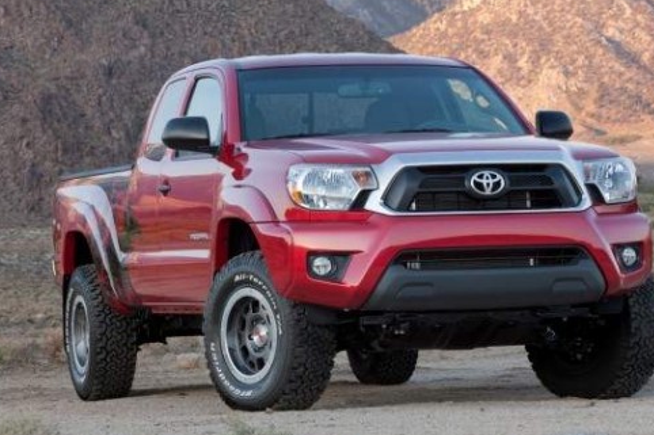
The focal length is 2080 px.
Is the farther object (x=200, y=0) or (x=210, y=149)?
(x=200, y=0)

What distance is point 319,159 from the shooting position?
35.0ft

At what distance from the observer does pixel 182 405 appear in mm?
12719

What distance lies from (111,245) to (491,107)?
260 centimetres

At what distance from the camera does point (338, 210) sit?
1050 centimetres

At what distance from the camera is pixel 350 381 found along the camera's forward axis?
14.9 meters

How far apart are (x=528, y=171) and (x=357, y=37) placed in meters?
51.2

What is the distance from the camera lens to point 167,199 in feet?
39.9

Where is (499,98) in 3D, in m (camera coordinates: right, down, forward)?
(1.03, -0.71, 12.37)

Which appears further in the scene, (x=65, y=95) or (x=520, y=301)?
(x=65, y=95)

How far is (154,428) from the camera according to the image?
1049cm

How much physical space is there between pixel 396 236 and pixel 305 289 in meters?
0.56

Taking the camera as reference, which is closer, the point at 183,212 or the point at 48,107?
the point at 183,212

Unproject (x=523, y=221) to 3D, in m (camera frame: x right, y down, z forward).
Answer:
(0.99, 0.02, 10.53)

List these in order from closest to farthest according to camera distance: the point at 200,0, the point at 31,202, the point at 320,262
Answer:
the point at 320,262 < the point at 31,202 < the point at 200,0

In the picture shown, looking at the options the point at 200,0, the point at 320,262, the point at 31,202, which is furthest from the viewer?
the point at 200,0

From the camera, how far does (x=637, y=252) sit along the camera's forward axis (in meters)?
10.9

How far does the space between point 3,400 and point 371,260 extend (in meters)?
4.77

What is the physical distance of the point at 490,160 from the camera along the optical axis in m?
10.6

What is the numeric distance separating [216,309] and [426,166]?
1.51m

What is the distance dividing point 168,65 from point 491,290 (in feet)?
155

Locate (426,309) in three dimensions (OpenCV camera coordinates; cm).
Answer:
(50, 47, 1048)

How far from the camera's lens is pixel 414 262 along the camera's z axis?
1044cm
